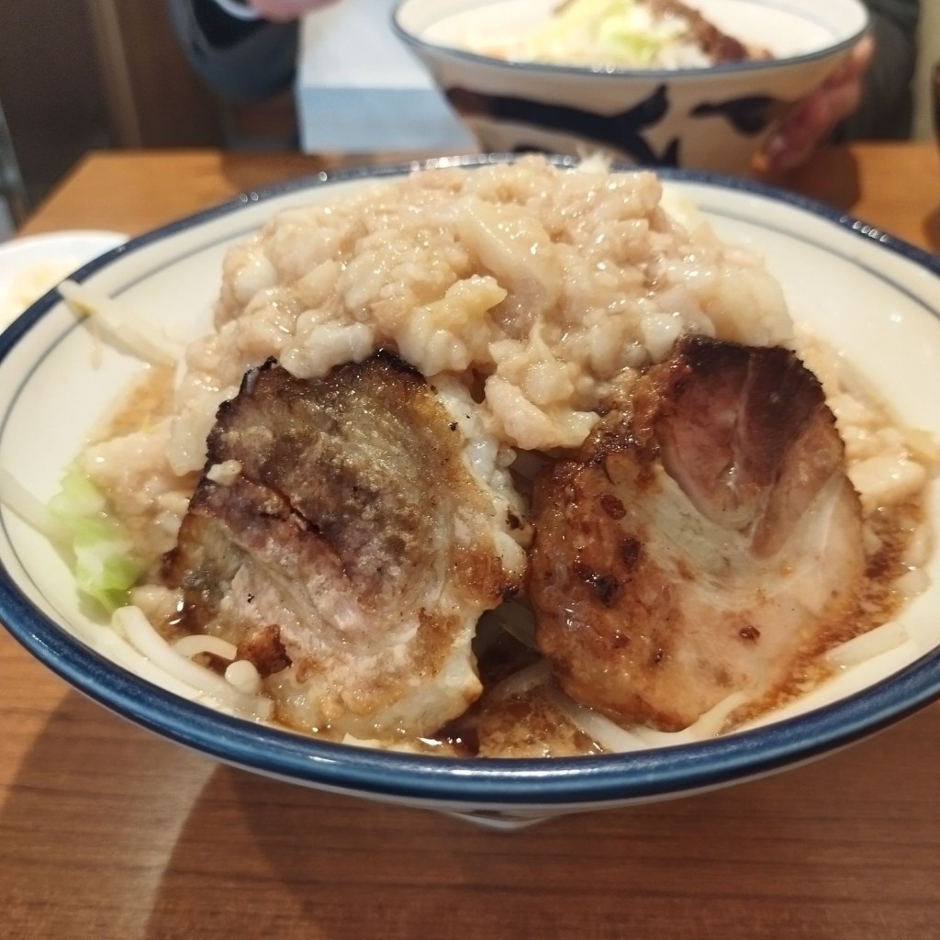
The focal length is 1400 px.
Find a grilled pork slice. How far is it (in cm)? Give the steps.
Location: (699, 541)
Edges: (615, 718), (787, 352)
Span in pixels = √((787 − 615)² + (718 − 352)²) = 404 px
True span ≈ 8.5 cm
Distance = focal length × true span / span in pixels = 1400 × 8.5 / 404 = 29.5 cm
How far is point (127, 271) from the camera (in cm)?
38.4
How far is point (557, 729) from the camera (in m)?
0.30
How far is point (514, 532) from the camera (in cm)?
28.7
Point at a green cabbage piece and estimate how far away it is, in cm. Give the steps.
Location: (94, 542)
Edges: (68, 470), (120, 605)
Span in pixels = √((120 − 68)² + (605 − 470)²) = 145 px
True span ≈ 3.3 cm
Distance = focal length × true span / span in pixels = 1400 × 3.3 / 145 = 31.9 cm
